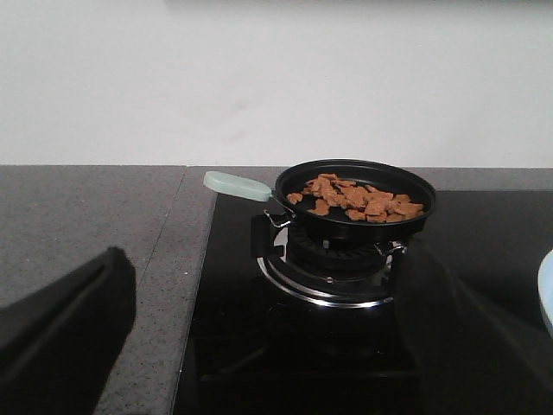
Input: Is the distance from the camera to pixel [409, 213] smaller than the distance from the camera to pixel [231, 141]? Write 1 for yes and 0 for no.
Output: 1
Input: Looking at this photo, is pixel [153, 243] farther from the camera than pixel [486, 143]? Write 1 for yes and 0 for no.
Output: 0
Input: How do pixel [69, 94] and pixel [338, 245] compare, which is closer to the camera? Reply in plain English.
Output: Looking at pixel [69, 94] and pixel [338, 245], the camera sits closer to pixel [338, 245].
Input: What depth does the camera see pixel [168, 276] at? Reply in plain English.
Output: The z-distance from the camera to pixel [168, 276] is 44.6 cm.
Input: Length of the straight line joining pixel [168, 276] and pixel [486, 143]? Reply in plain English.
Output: Straight-line distance, pixel [168, 276] to pixel [486, 143]: 56.7 cm.
